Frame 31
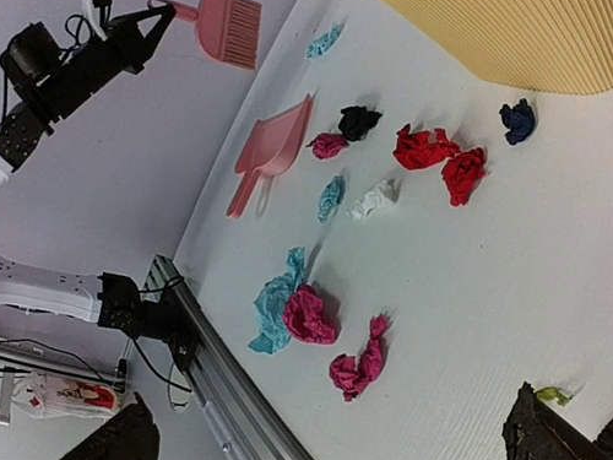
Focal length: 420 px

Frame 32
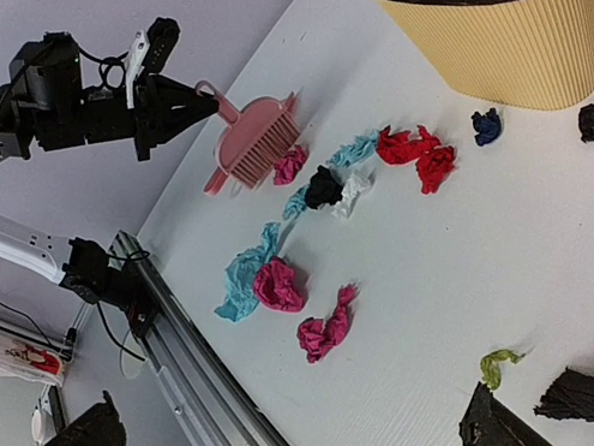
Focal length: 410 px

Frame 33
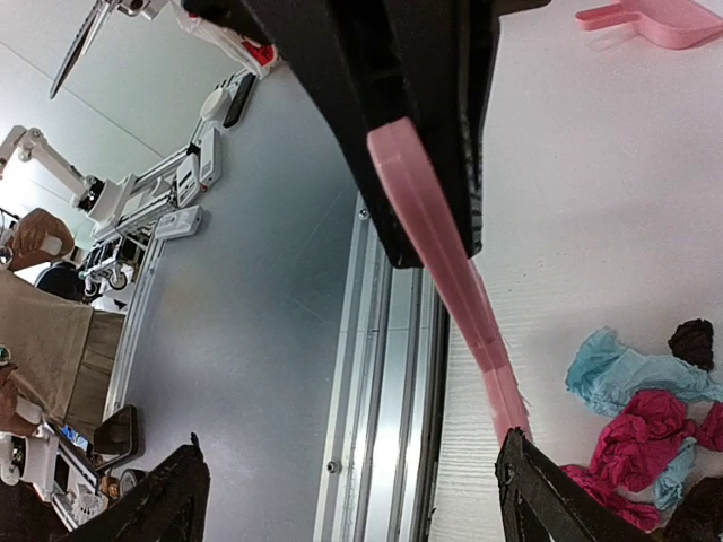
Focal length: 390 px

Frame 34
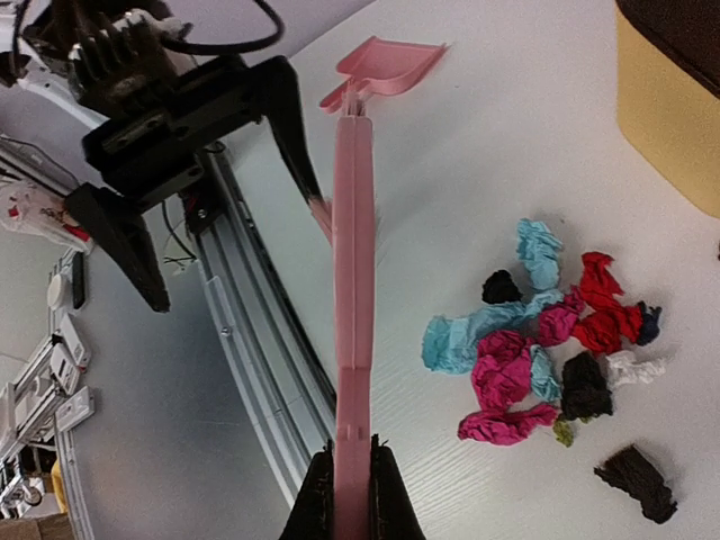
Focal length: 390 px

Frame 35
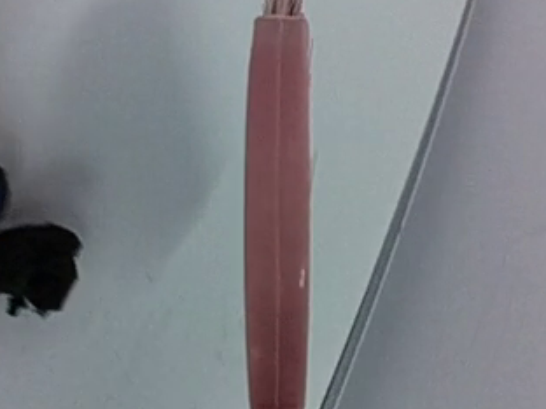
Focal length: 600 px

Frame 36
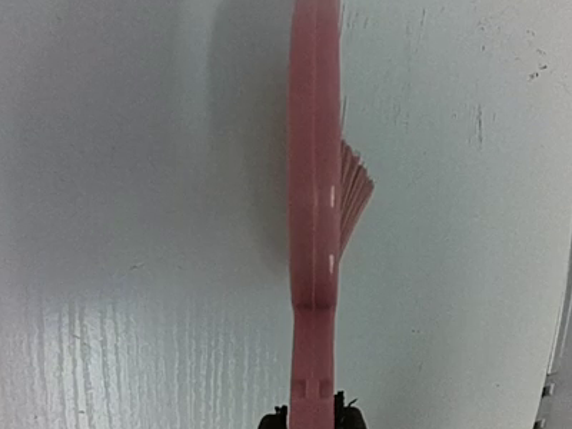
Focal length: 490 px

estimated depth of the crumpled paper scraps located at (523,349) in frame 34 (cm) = 29.8
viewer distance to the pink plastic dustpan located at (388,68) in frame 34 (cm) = 52.7
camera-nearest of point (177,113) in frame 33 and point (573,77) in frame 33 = point (573,77) in frame 33
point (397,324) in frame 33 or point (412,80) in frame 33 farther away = point (397,324) in frame 33
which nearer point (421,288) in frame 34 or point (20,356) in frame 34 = point (421,288) in frame 34
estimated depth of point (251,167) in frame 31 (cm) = 68.0
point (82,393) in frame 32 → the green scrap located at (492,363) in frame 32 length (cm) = 75.5
